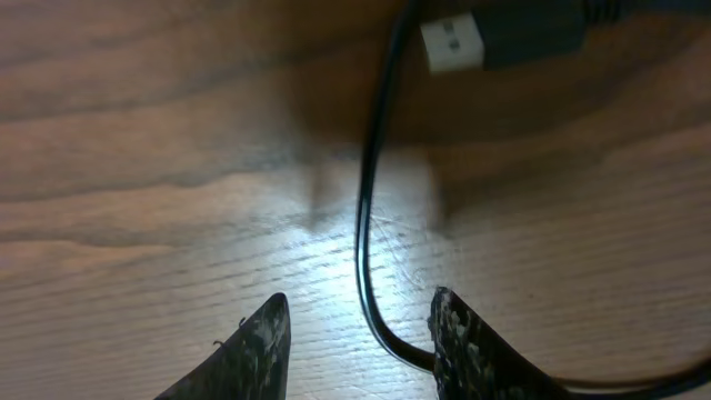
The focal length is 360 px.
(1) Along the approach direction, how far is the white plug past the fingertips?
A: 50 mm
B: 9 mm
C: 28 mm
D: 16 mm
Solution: C
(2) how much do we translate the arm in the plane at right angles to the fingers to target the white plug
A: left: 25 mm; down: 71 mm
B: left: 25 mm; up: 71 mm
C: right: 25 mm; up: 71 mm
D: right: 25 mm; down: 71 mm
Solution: C
